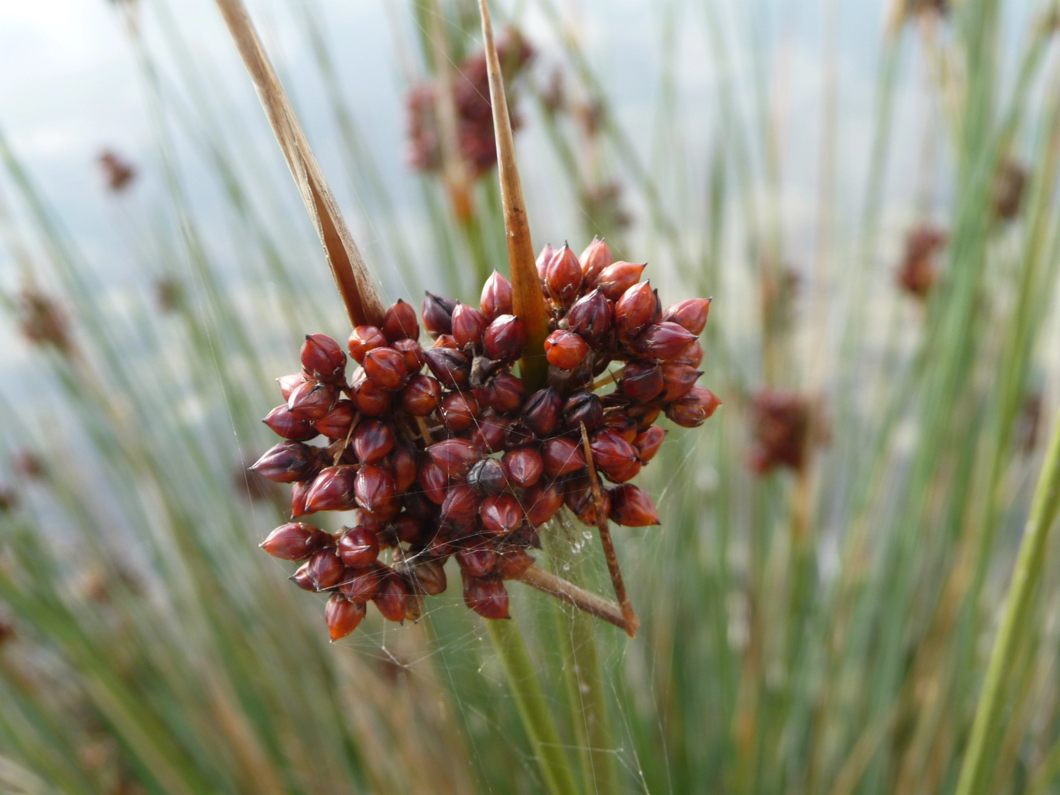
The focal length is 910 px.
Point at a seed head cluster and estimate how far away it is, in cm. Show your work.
Location: (478, 433)
Opposite edges: (265, 548), (707, 306)
Span in the image = √((707 - 265)² + (548 - 306)²) = 504 px
Real span ≈ 4.0 cm
Depth = focal length · real span / span in the image = 910 · 4.0 / 504 = 7.2 cm
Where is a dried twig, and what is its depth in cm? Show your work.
Location: (609, 543)
Opposite edges: (580, 424), (633, 636)
Span in the image = √((633 - 580)² + (636 - 424)²) = 219 px
Real span ≈ 1.7 cm
Depth = focal length · real span / span in the image = 910 · 1.7 / 219 = 7.1 cm
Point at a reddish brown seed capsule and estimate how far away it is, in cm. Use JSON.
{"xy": [295, 542], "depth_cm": 7.5}
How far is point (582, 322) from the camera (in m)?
0.072
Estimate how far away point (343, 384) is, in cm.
7.4
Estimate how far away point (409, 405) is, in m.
0.072
